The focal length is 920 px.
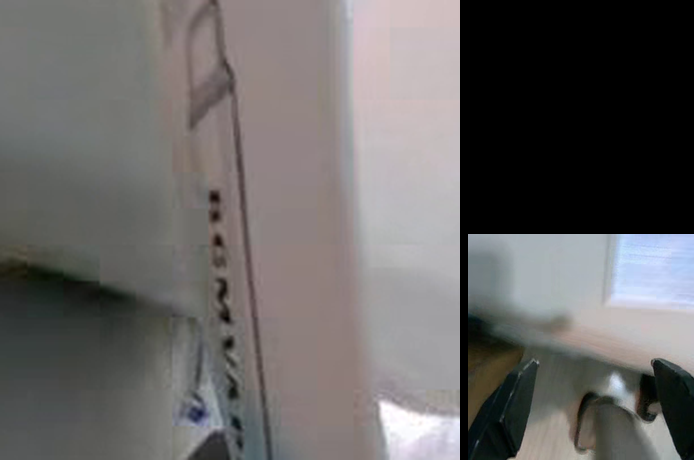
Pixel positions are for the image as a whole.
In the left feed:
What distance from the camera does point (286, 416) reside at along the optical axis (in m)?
0.060

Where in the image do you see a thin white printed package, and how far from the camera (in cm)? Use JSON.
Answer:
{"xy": [243, 150], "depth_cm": 6.1}

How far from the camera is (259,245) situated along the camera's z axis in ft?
0.198

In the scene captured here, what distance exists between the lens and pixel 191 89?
6.6 centimetres

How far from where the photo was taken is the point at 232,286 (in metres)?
0.063

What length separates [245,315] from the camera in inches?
2.43
